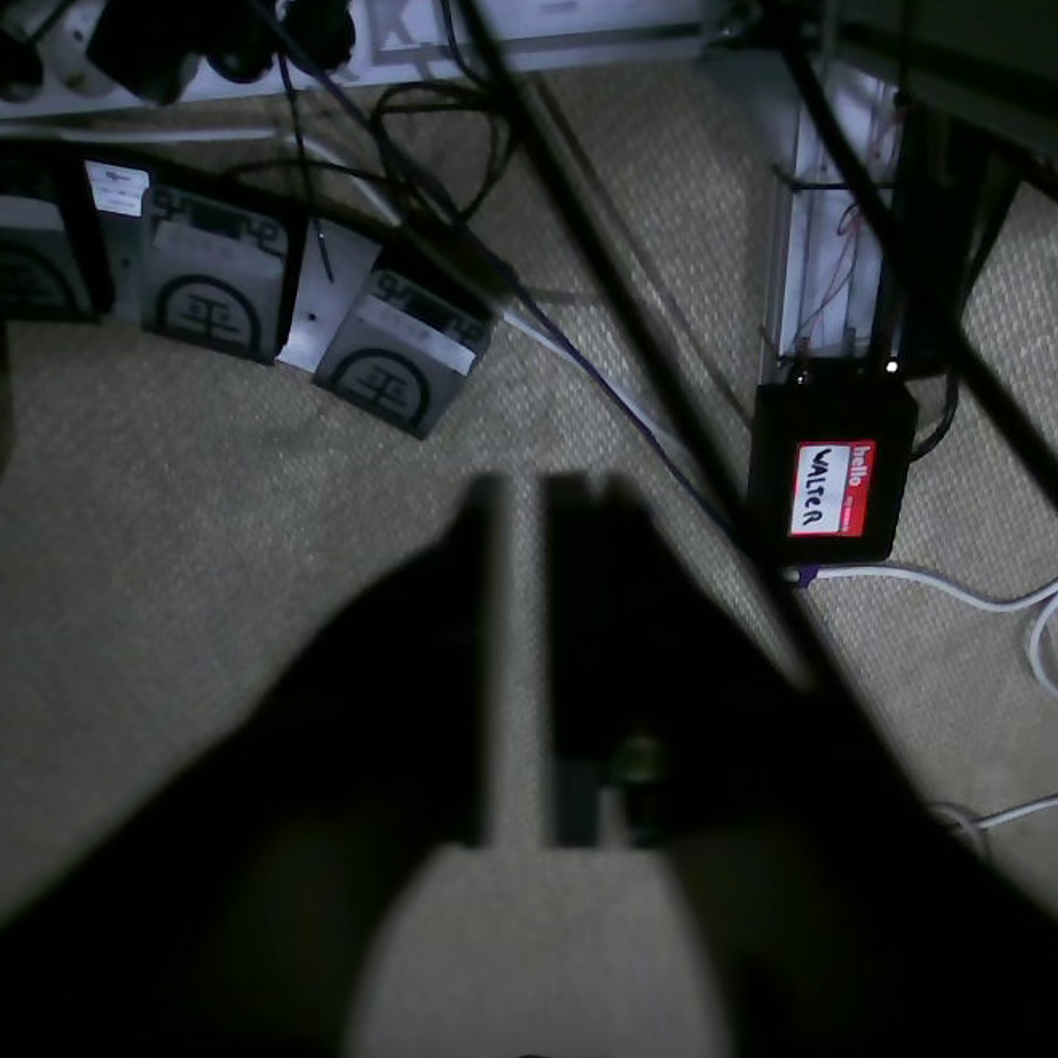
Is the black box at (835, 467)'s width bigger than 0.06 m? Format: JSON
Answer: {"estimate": true}
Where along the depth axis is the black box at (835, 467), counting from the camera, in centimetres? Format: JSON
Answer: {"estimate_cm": 58.5}
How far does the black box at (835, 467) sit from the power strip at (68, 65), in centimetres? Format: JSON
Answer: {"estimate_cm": 49.2}
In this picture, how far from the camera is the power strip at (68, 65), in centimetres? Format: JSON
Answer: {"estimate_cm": 42.0}
